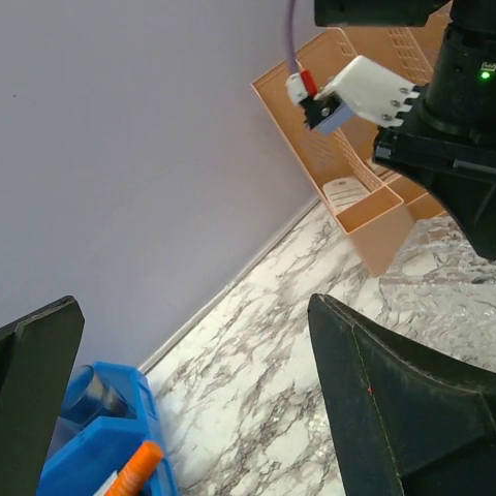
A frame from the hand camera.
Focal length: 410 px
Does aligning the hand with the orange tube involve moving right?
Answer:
No
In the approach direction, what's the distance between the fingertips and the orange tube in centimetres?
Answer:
3 centimetres
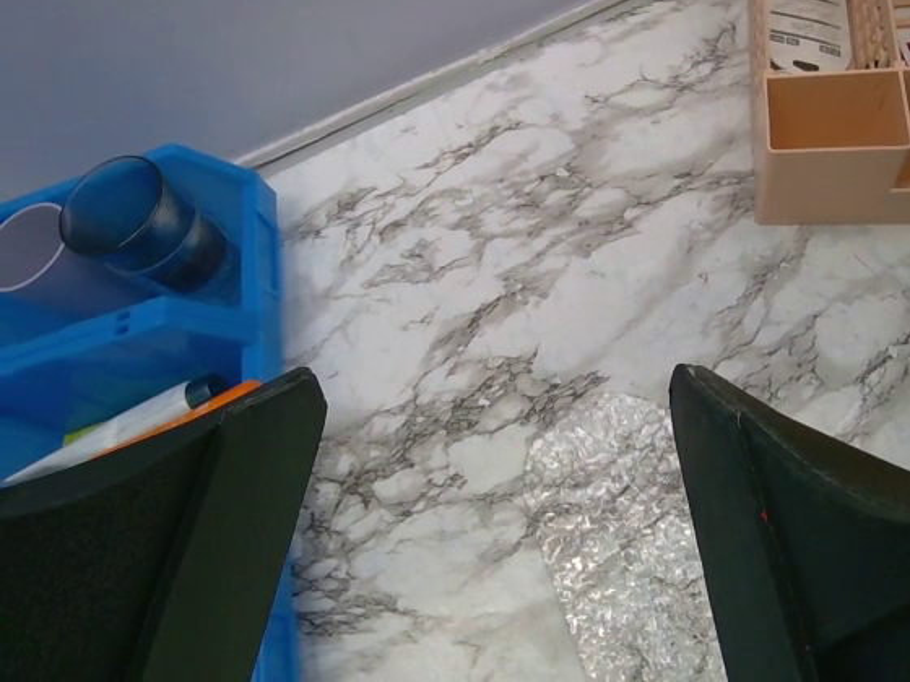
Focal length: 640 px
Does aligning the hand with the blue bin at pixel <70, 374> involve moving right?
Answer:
No
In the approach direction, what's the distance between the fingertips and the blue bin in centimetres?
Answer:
17 centimetres
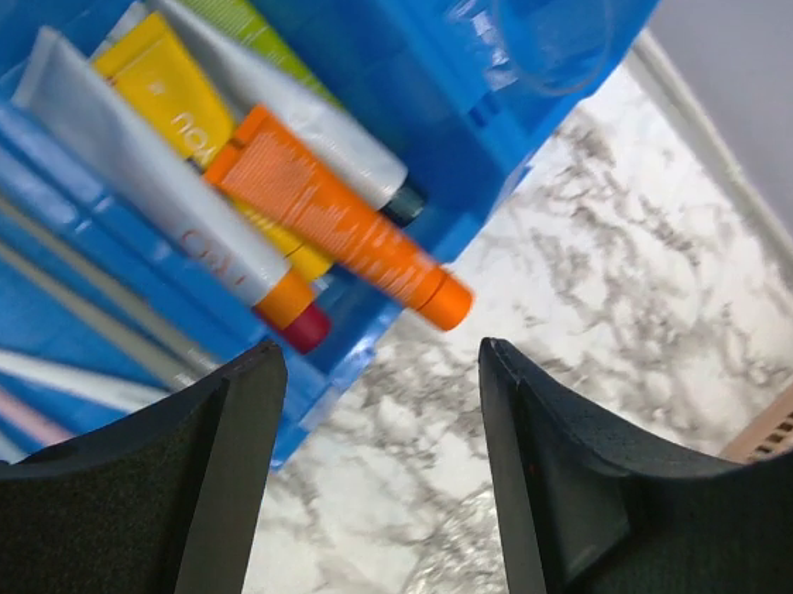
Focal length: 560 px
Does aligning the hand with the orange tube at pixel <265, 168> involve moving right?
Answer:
No
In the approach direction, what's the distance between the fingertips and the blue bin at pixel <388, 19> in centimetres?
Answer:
16 centimetres
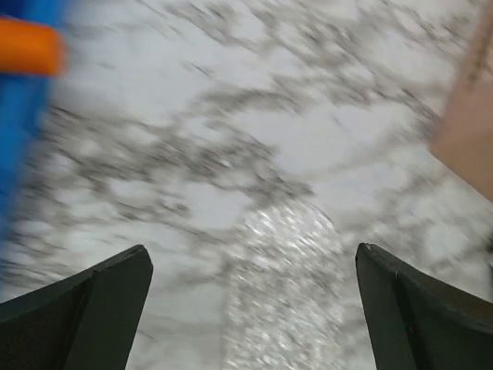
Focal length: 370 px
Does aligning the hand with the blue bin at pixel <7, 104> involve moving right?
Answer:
No
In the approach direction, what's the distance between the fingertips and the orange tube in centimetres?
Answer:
12 centimetres
